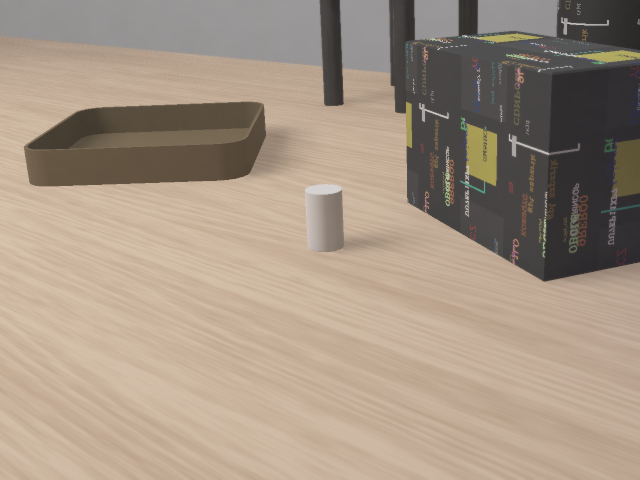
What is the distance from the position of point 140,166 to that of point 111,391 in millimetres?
261

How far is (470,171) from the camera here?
0.402 metres

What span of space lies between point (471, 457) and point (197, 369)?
103mm

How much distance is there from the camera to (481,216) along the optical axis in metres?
0.400

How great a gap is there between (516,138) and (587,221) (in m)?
0.044

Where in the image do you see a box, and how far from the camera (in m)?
(528, 147), 0.355 m

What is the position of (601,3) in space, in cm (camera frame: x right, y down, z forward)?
(16.5, -13.9, 52.0)

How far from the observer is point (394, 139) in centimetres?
61.4

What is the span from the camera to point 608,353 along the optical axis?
0.300 metres

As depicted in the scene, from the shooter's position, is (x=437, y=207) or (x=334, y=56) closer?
(x=437, y=207)

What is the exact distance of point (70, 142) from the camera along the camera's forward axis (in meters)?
0.626

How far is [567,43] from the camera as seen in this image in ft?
1.335

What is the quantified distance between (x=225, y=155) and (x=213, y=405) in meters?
0.270

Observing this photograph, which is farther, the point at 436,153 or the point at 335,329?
the point at 436,153

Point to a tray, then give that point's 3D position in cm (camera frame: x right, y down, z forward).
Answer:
(149, 132), at (-12.7, -8.0, 65.9)

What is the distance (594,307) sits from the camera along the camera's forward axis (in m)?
0.336

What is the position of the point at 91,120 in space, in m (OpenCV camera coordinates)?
(-0.170, -0.089, 0.657)

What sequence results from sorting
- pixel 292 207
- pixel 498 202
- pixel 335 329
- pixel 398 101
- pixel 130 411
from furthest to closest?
1. pixel 398 101
2. pixel 292 207
3. pixel 498 202
4. pixel 335 329
5. pixel 130 411

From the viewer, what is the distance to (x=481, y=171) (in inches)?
15.48
